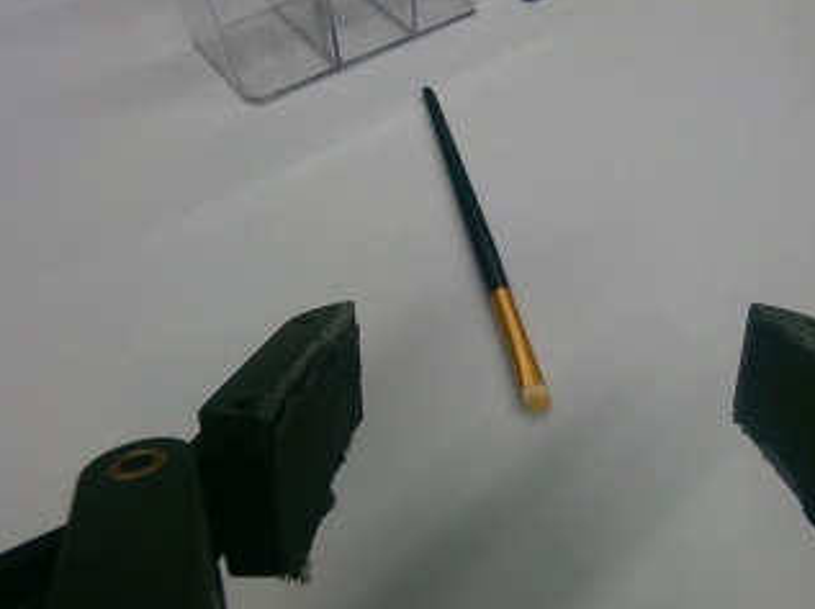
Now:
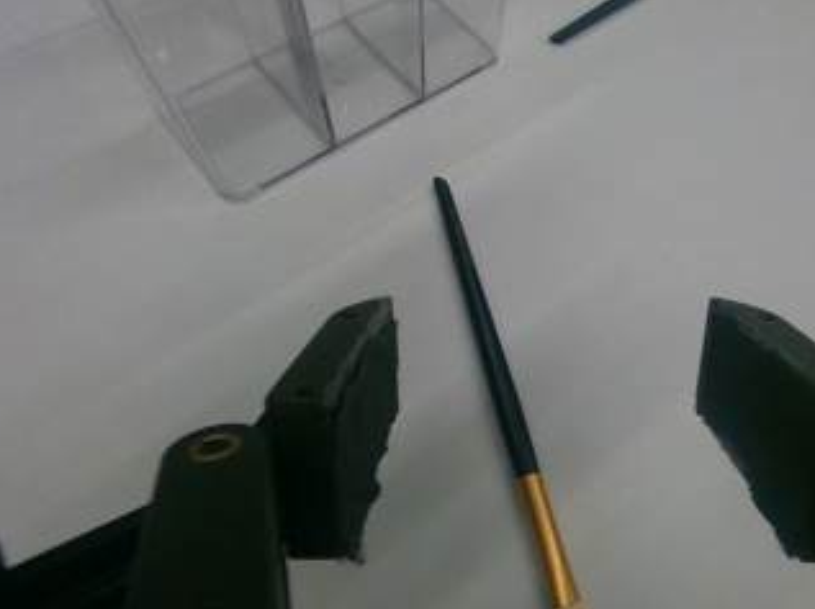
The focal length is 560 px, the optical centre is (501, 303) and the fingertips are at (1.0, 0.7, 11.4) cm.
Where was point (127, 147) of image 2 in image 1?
[165, 67]
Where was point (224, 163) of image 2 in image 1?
[248, 75]
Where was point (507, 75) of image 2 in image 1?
[486, 22]
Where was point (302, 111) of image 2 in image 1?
[314, 42]
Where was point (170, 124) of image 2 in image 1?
[205, 50]
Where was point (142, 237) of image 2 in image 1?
[175, 129]
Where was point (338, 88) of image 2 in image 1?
[343, 27]
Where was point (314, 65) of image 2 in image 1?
[329, 8]
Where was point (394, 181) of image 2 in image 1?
[388, 94]
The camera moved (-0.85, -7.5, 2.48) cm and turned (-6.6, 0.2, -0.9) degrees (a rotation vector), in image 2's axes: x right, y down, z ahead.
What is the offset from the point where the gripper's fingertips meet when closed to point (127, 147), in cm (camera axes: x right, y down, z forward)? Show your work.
Same point in image 1: (165, 67)
Lens distortion: small
With the camera's turn undone = (165, 67) rotated by (6.6, -0.2, 0.9) degrees = (147, -20)
Disparity in y = -20 - 147 = -167 px
Pixels from centre = -20 - 303 = -323 px
Depth = (focal length * move down - pixels from centre * move ahead) / disparity = (560 * (-7.5) - (-323) * 2.48) / (-167) = (-4200 - (-801.04)) / (-167) = -3398.96 / (-167) = 20.4 cm
Right of the camera ≈ -13.8 cm
Down from the camera ≈ -5.8 cm
Offset = (right, down, depth) - fingertips = (-13.8, -5.8, 20.4) - (1.0, 0.7, 11.4) = (-14.8, -6.5, 9.0) cm
Is that point where the fingertips would close? no
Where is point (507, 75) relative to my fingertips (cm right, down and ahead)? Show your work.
Same point in image 1: (486, 22)
Lens distortion: small
With the camera's turn undone = (486, 22) rotated by (6.6, -0.2, 0.9) degrees = (488, -64)
Disparity in y = -64 - 75 = -139 px
Pixels from centre = -64 - 303 = -367 px
Depth = (focal length * move down - pixels from centre * move ahead) / disparity = (560 * (-7.5) - (-367) * 2.48) / (-139) = (-4200 - (-910.16)) / (-139) = -3289.84 / (-139) = 23.7 cm
Right of the camera = (x - centre x) * depth / focal length = (507 - 501) * 23.7 / 560 = 0.3 cm
Down from the camera = (y - centre y) * depth / focal length = (75 - 303) * 23.7 / 560 = -9.6 cm
Offset = (right, down, depth) - fingertips = (0.3, -9.6, 23.7) - (1.0, 0.7, 11.4) = (-0.7, -10.3, 12.3) cm
Is that point where the fingertips would close? no
